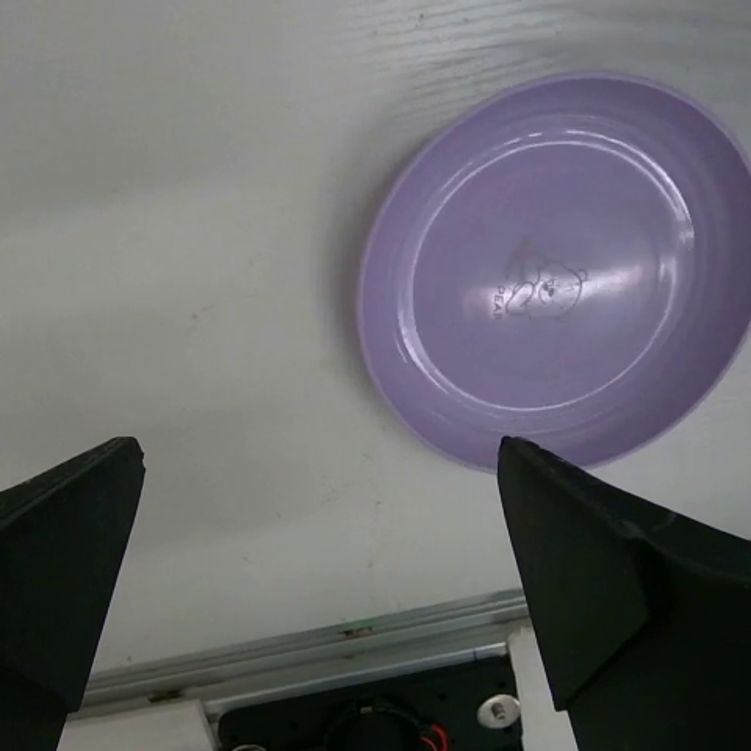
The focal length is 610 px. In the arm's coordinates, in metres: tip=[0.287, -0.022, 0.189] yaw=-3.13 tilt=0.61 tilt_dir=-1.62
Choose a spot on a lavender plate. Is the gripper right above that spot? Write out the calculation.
Lavender plate: at (565, 262)
Going straight down, the gripper lands at: (314, 320)
Offset right in the image ≈ 0.128 m
Offset up in the image ≈ 0.030 m
Image right, in the arm's axes = (cos(yaw), sin(yaw)) = (cos(-3.13), sin(-3.13)) = (-1.000, -0.012)
Image up, in the arm's axes = (-sin(yaw), cos(yaw)) = (0.012, -1.000)
Move = offset right * image right + offset up * image up = 0.128 * (-1.000, -0.012) + 0.030 * (0.012, -1.000) = (-0.128, -0.032) m
Goal = tip + move = (0.287, -0.022) + (-0.128, -0.032) = (0.159, -0.054) m
Length of the move = sqrt((-0.128)^2 + (-0.032)^2) = 0.132 m
Lined up (within 0.02 m)? 0.132 >= 0.02, so no
